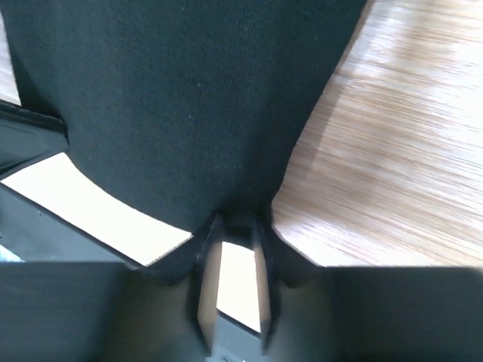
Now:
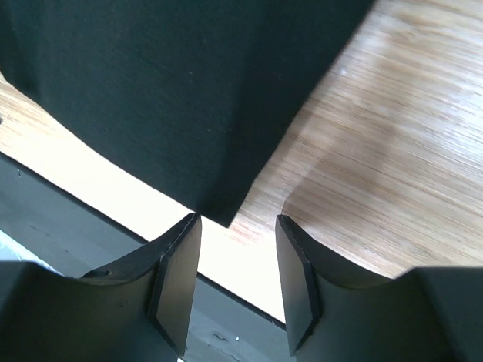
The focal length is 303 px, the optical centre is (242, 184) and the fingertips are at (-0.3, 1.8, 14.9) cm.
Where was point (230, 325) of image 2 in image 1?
[237, 350]
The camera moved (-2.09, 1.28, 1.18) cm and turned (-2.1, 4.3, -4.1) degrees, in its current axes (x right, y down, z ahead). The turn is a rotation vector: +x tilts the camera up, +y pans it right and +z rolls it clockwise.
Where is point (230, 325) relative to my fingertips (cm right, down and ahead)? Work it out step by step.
In image 1: (237, 350)
Lens distortion: small
Corrected for the turn = (237, 350) rotated by (2.1, -4.3, 4.1) degrees = (203, 335)
Shift in x = 203 - 230 = -27 px
Pixels from centre = 203 - 242 = -39 px
Depth = (focal length * move right - pixels from centre * move ahead) / shift = (303 * (-2.09) - (-39) * 1.18) / (-27) = (-633.27 - (-46.02)) / (-27) = -587.25 / (-27) = 21.8 cm
Right of the camera = (x - centre x) * depth / focal length = (230 - 242) * 21.8 / 303 = -0.9 cm
Down from the camera = (y - centre y) * depth / focal length = (325 - 184) * 21.8 / 303 = 10.1 cm
From the fingertips = (right, down, depth) - fingertips = (-0.9, 10.1, 21.8) - (-0.3, 1.8, 14.9) = (-0.6, 8.3, 6.9) cm
Between the fingers? no
